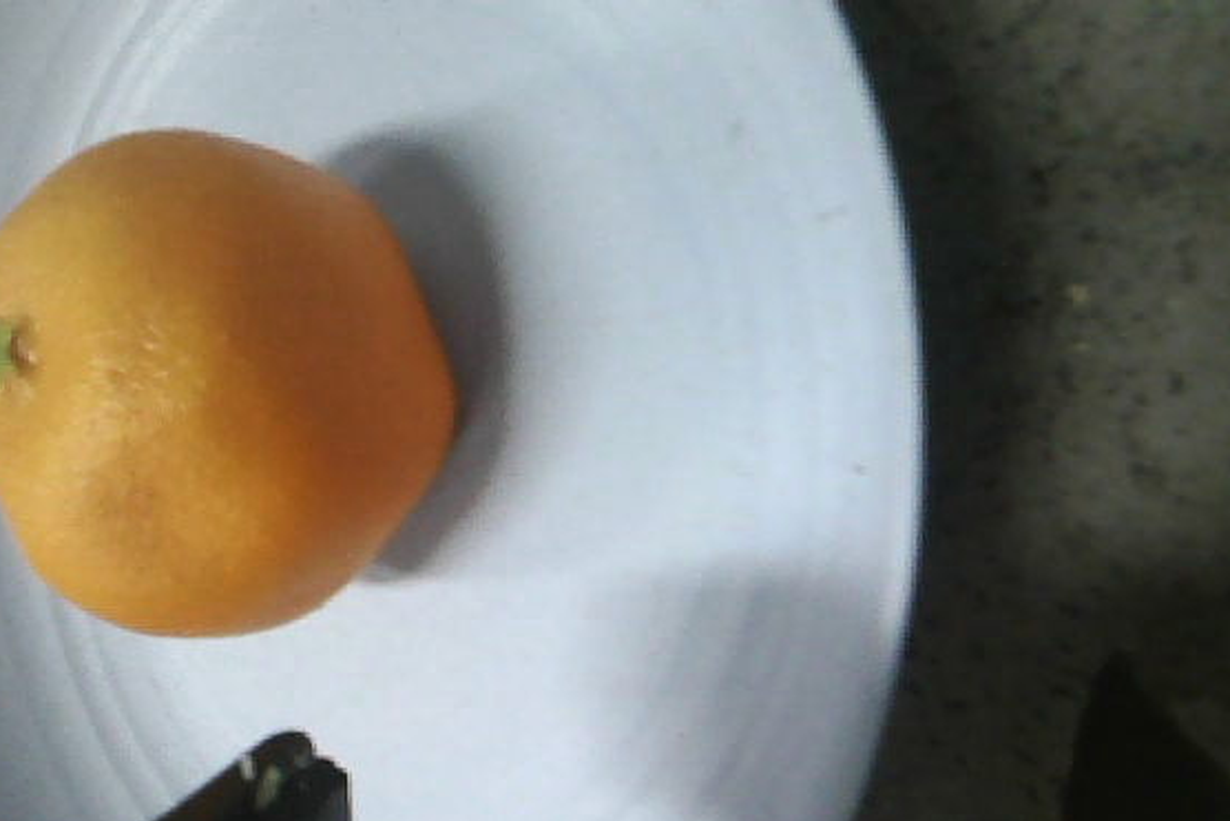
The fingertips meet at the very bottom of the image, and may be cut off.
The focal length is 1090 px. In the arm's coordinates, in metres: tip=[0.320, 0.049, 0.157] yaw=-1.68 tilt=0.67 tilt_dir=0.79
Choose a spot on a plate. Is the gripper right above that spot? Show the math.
Plate: at (598, 695)
Spot straight below the gripper: (787, 770)
Offset right in the image ≈ -0.044 m
Offset up in the image ≈ 0.003 m
Image right, in the arm's axes = (cos(yaw), sin(yaw)) = (cos(-1.68), sin(-1.68)) = (-0.109, -0.994)
Image up, in the arm's axes = (-sin(yaw), cos(yaw)) = (0.994, -0.109)
Move = offset right · image right + offset up · image up = -0.044 · (-0.109, -0.994) + 0.003 · (0.994, -0.109) = (0.008, 0.043) m
New position = tip + move = (0.320, 0.049) + (0.008, 0.043) = (0.328, 0.092) m
Length of the move = √(0.008² + 0.043²) = 0.044 m
Lined up (within 0.02 m)? 0.044 ≥ 0.02, so no
